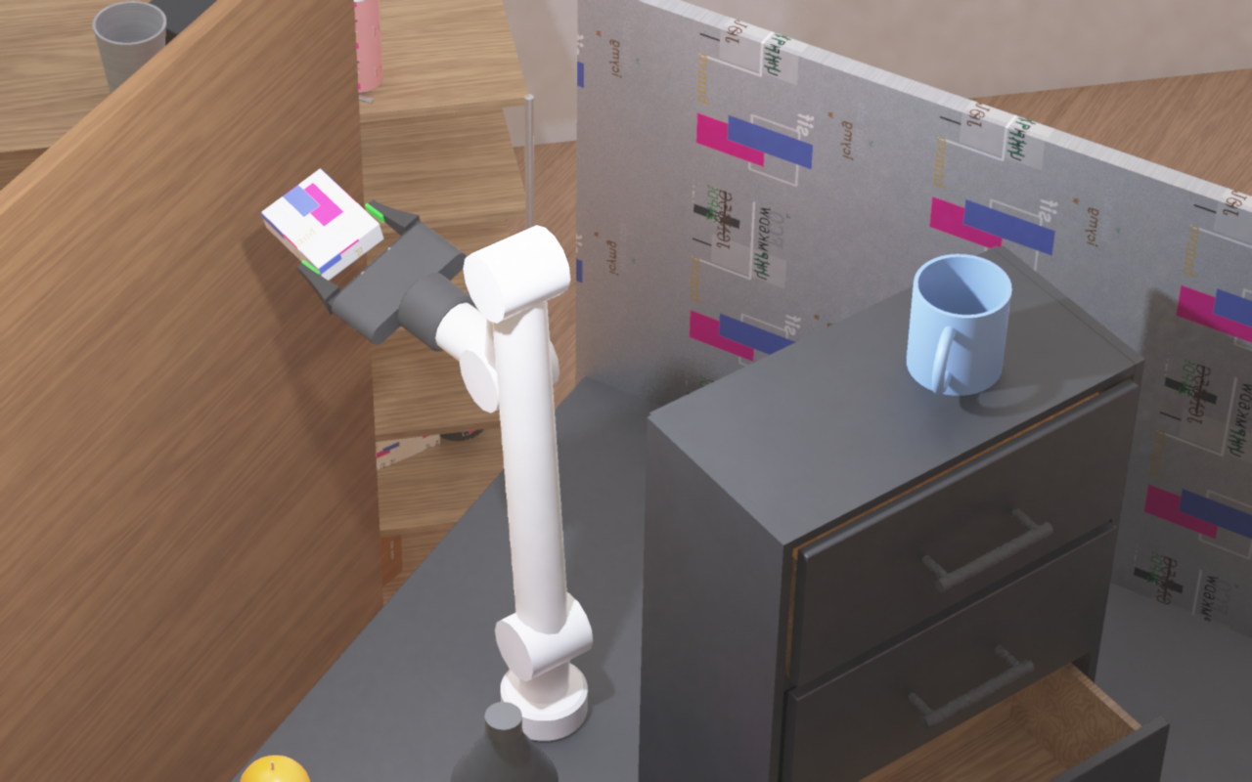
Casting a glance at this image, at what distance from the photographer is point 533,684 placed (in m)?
3.072

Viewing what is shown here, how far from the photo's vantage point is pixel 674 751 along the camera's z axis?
2.904 metres

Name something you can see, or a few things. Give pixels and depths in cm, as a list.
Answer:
- mug (959, 325): 267.3 cm

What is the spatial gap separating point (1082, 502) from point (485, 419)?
146.2 cm

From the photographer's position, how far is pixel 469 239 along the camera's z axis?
4156 mm

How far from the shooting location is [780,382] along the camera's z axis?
8.960 ft

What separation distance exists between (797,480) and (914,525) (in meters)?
0.101

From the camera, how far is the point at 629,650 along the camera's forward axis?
318.6cm

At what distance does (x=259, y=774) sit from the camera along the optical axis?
9.804 feet

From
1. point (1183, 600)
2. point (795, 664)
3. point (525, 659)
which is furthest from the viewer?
point (1183, 600)

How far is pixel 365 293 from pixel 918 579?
0.619 m

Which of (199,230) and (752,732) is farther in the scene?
(199,230)

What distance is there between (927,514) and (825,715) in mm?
198

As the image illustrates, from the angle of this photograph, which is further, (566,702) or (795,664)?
(566,702)

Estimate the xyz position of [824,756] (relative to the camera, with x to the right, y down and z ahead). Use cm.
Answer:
(16.3, 30.0, 278.4)

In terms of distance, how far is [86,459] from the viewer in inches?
125.69

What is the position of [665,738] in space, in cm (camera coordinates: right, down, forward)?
(3.4, 29.8, 290.8)

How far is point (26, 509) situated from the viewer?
3127mm
